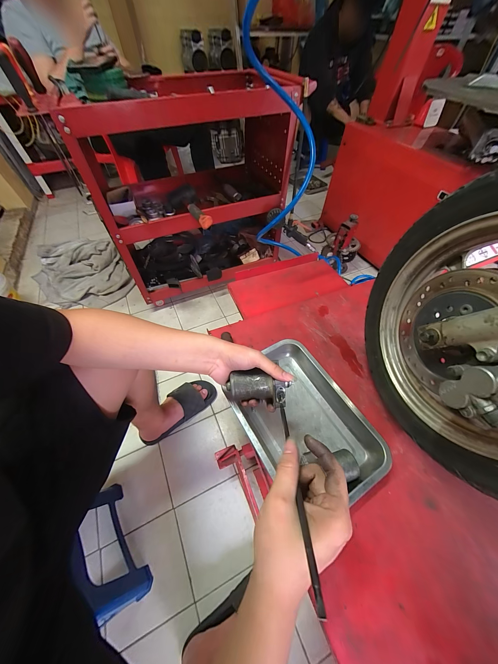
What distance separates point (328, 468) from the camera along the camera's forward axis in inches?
9.51

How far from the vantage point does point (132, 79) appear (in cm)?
68.8

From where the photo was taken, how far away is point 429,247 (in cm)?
38.2

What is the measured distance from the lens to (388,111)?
42.16 inches

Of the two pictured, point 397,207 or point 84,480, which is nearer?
point 84,480

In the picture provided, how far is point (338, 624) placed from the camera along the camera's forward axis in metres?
0.318

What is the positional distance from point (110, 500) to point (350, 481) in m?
0.614

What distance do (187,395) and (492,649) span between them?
0.753 meters

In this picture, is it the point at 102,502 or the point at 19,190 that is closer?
the point at 102,502

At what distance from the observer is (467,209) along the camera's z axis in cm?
32.1

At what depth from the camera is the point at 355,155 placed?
3.947 feet

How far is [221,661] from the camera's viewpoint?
17.5 cm

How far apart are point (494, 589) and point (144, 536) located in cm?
72.2

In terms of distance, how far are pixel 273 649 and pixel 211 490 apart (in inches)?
22.53

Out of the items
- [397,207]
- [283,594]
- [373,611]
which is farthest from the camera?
[397,207]

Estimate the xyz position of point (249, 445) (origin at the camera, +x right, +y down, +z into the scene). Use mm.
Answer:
(1, 328, 660)

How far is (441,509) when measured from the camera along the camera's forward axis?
0.397m

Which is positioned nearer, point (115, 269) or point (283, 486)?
point (283, 486)

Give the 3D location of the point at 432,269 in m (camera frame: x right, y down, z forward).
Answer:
(0.324, -0.111, 0.402)

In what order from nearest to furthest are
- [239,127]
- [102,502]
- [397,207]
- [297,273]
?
[102,502] → [297,273] → [397,207] → [239,127]

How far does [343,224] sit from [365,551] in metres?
1.102

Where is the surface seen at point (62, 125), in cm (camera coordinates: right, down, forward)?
(-44.9, -49.6, 54.9)

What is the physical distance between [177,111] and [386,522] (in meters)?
1.002
